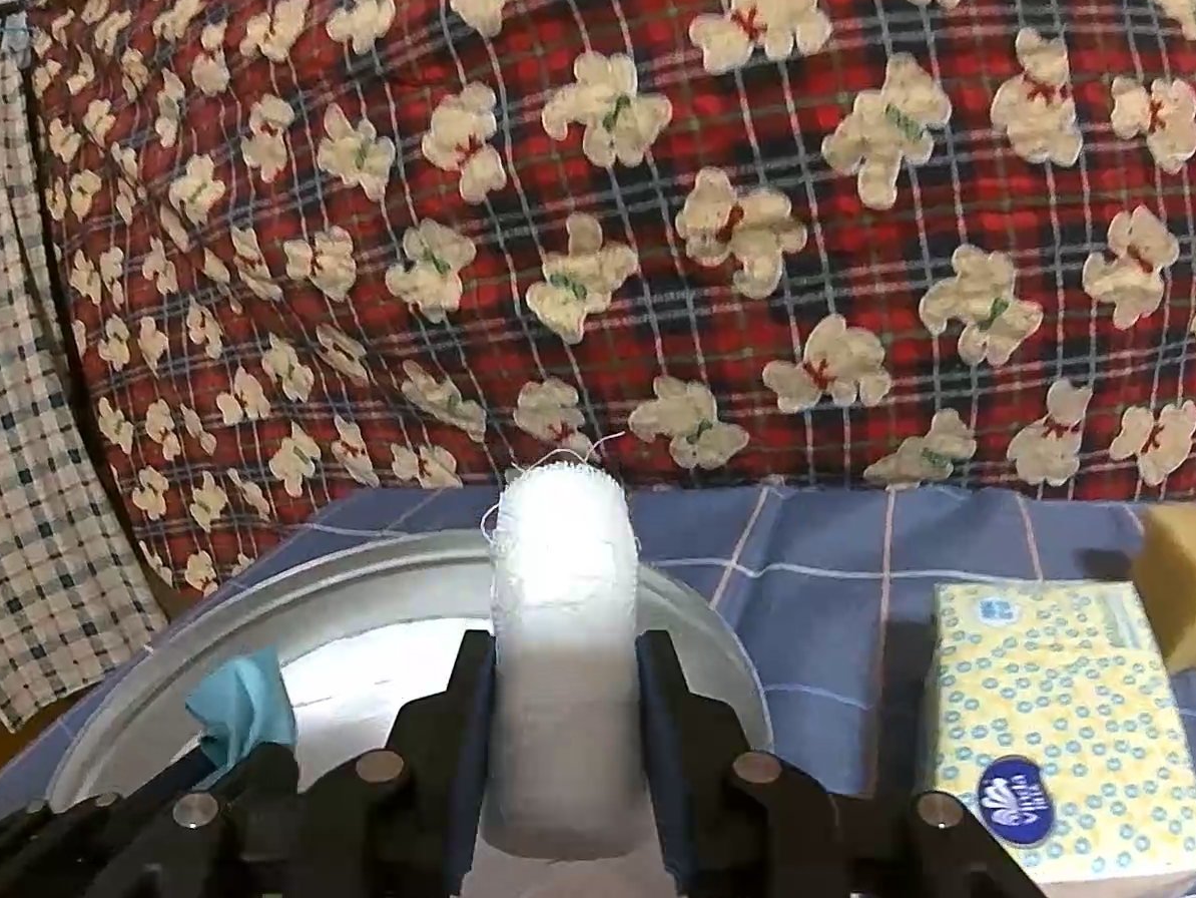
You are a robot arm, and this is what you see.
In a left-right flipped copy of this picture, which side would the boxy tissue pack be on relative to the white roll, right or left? left
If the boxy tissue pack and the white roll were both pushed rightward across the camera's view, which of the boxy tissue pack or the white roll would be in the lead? the boxy tissue pack
